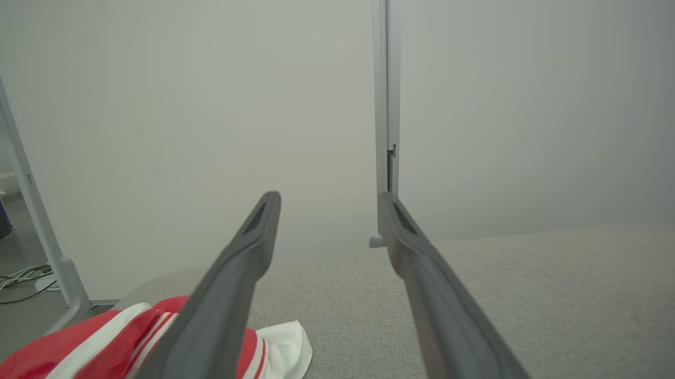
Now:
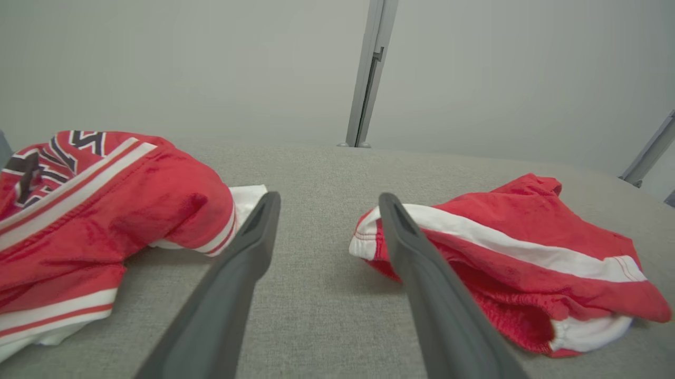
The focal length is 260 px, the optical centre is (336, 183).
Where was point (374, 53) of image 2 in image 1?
[388, 151]
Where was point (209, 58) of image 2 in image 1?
[246, 183]
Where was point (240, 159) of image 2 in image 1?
[278, 285]
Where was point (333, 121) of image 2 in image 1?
[362, 217]
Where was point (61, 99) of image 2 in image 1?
[126, 234]
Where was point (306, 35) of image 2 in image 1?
[326, 150]
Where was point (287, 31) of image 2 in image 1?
[309, 150]
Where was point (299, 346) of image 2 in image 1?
out of view
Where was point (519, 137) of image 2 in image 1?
[558, 196]
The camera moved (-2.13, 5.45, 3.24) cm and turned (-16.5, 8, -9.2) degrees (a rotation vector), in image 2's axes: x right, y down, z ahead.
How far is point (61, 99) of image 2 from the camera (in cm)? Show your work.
In image 1: (126, 234)
Lens distortion: too large to triangulate
Estimated depth ≈ 61.9 cm
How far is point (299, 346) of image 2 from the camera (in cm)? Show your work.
In image 1: out of view, so can't triangulate
Estimated depth ≈ 17.5 cm
